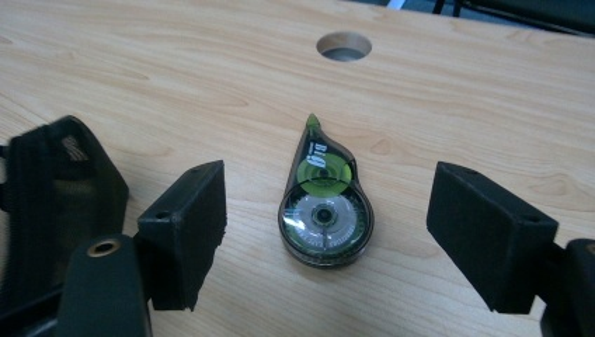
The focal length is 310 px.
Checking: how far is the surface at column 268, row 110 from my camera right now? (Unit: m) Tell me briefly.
It's about 0.23 m away.
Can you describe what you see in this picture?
A correction tape dispenser with a clear, dark-edged case and green parts lies on a light wood-grain table between two dark gripper fingers, with a dark object at the left and a round hole in the tabletop behind it.
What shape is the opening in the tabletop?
The opening in the tabletop is round.
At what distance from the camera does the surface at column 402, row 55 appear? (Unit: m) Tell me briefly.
The depth is 0.26 m.
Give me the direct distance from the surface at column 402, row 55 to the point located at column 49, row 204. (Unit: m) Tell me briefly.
I'd say 0.26 m.
